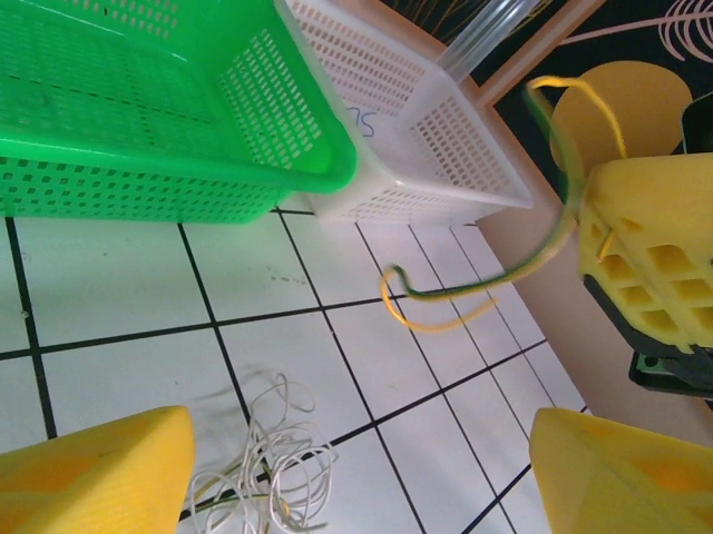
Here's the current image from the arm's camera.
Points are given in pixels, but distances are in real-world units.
Straight-line distance, point (597, 259) to point (469, 256): 48 centimetres.
In camera coordinates, point (76, 231) has a depth of 26 centimetres.
Measured from the camera, the farther of point (469, 256) and point (597, 259) is point (469, 256).
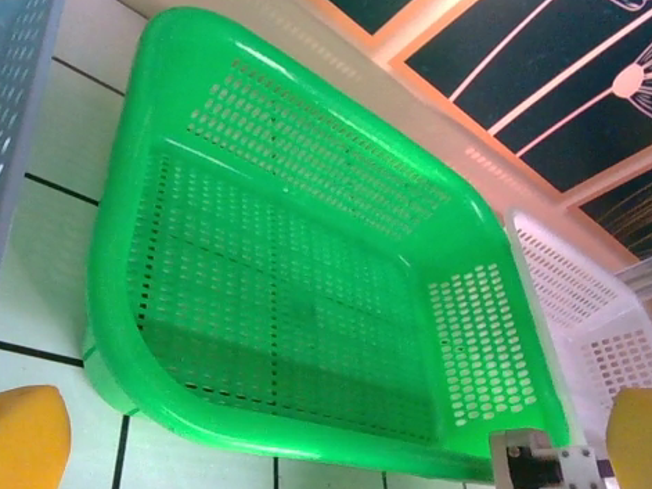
Straight-line distance, point (497, 75) to point (558, 15): 7 centimetres.
In camera coordinates, point (558, 15) has a depth of 47 centimetres.
Measured from the camera, the farther of point (618, 198) and point (569, 122) is point (618, 198).
